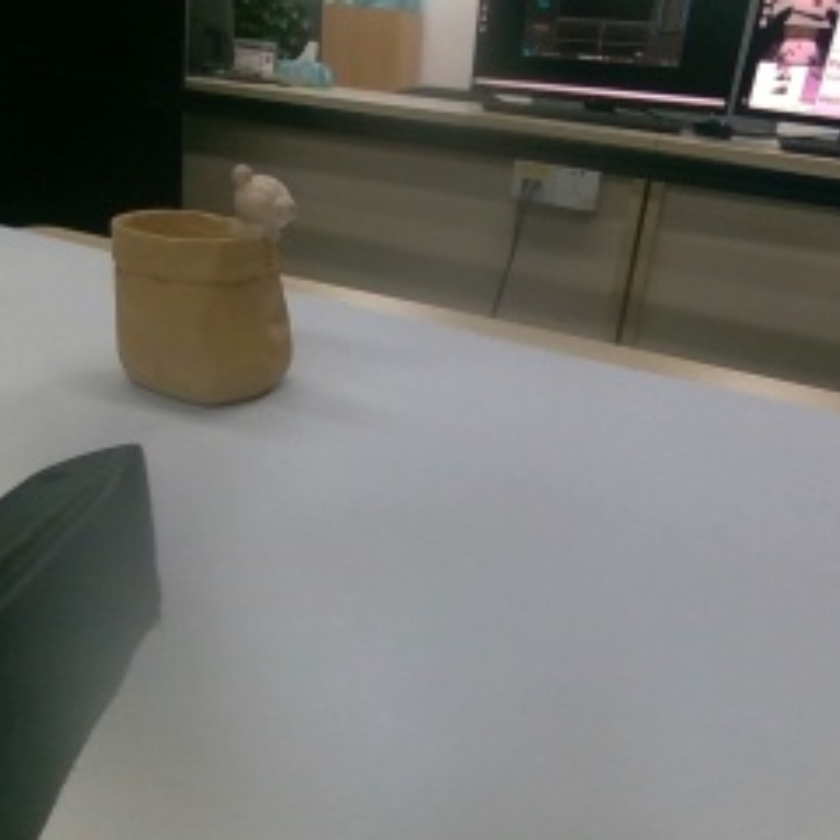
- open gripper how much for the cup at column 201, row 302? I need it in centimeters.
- 7.8 centimeters.
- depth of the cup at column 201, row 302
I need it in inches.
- 13.3 inches.
